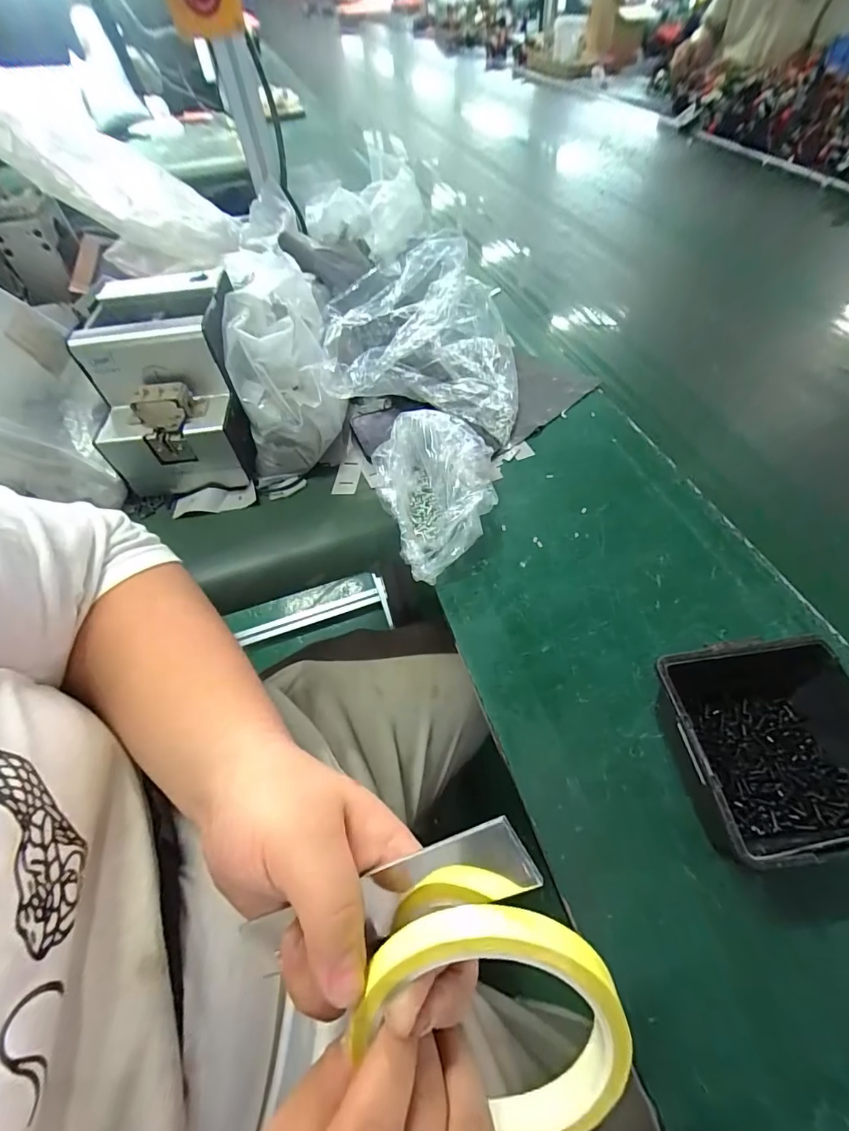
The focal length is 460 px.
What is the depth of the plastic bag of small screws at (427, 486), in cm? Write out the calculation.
Endpoints: (430, 408), (430, 584)
Real size ≈ 16.8 cm
Size in pixels = 584 - 408 = 176 px
Depth = focal length × real size / size in pixels = 460 × 16.8 / 176 = 43.9 cm
